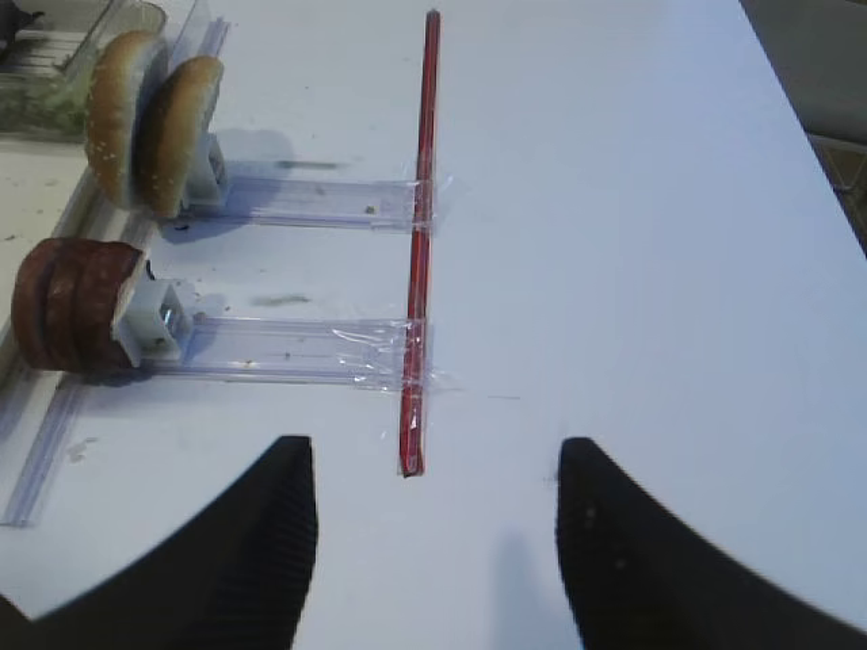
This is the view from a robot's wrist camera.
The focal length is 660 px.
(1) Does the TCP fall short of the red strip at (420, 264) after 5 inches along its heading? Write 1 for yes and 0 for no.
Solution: 1
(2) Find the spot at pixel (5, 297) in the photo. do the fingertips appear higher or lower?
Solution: lower
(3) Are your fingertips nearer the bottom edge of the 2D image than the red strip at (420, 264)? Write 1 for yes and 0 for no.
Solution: 1
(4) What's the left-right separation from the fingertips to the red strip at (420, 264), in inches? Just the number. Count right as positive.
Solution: -0.3
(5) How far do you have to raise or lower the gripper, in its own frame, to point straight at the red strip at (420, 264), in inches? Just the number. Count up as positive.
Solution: -1.8
